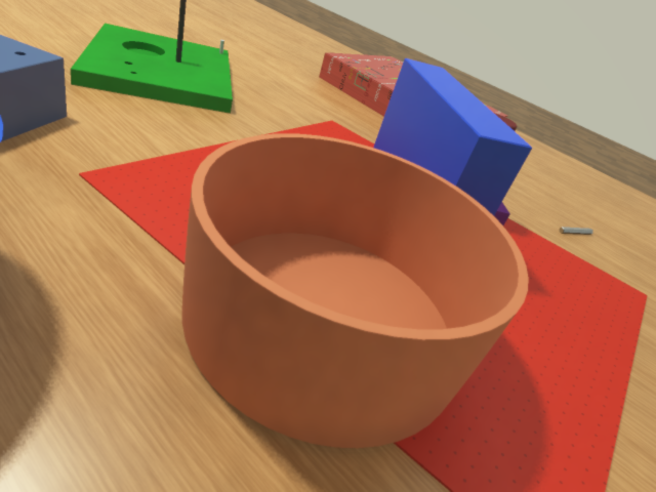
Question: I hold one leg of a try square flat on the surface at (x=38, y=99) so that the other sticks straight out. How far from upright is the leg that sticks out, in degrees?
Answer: about 90°

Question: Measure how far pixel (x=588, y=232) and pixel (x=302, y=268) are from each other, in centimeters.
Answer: about 29.9 centimetres

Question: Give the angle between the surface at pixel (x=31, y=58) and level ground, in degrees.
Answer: about 0°

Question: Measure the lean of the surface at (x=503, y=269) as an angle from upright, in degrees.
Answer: about 0°

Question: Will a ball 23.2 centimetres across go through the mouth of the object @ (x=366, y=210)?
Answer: no

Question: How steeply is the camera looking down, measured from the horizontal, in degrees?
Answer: about 34°

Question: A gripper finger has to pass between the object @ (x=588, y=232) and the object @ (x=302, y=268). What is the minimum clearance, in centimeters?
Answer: about 20.0 centimetres

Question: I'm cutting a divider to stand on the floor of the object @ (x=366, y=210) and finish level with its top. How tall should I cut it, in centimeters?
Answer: about 6.4 centimetres

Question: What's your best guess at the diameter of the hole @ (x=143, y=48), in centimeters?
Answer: about 4.1 centimetres

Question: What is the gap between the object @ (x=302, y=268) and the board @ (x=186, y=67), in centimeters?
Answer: about 18.8 centimetres

